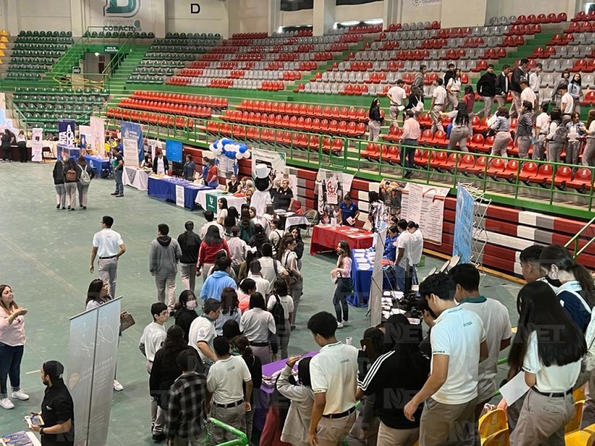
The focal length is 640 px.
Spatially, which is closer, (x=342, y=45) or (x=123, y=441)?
(x=123, y=441)

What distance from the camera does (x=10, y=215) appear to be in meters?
17.5

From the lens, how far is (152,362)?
688 cm

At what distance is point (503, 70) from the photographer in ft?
54.0

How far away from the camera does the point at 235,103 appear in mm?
28537

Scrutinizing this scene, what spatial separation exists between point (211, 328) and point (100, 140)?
2014 cm

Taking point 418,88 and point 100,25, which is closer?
point 418,88

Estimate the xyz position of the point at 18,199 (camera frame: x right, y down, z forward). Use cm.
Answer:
(-856, -72, 1984)

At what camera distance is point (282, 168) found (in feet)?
56.4

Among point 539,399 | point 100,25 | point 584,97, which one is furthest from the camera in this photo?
point 100,25

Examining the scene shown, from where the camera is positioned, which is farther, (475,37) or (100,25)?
(100,25)

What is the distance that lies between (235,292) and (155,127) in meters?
21.0

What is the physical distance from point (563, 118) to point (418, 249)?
5.57 meters

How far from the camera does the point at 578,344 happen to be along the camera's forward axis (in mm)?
3884

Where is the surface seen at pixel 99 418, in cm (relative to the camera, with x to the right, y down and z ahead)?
(-175, 173, 570)

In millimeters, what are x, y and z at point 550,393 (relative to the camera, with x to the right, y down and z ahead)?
(1567, 1061, 3950)

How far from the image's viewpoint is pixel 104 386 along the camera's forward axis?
5722 millimetres

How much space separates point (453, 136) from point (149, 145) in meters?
12.2

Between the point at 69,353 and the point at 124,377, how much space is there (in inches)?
117

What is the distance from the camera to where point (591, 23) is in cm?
1993

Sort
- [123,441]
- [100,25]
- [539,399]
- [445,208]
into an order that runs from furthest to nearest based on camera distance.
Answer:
1. [100,25]
2. [445,208]
3. [123,441]
4. [539,399]

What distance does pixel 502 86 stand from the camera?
16.0 meters

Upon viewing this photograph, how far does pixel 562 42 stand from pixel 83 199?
15.2 m
